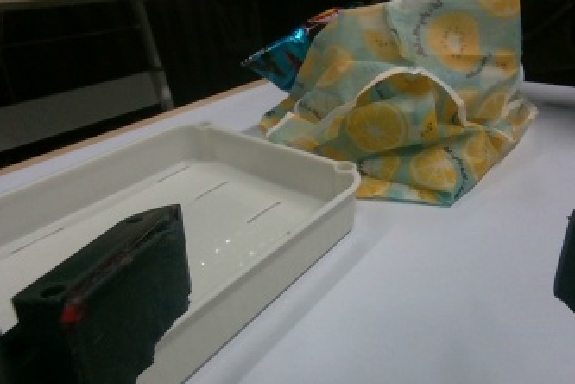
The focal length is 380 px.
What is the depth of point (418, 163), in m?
0.306
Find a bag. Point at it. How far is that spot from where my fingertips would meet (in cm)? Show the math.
Where the fingertips would meet: at (368, 232), depth ~ 11.4 cm
Bag: at (420, 130), depth ~ 29.6 cm
Ahead = object depth - fingertip depth = 29.6 - 11.4 = 18.2 cm
Right of the fingertips ~ 5.6 cm
Down from the fingertips ~ -6.8 cm
Total distance = sqrt(ahead**2 + right**2 + down**2) = sqrt(18.2**2 + 5.6**2 + (-6.8)**2) = 20.2 cm
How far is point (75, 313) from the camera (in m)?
0.053
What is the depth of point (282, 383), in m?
0.175
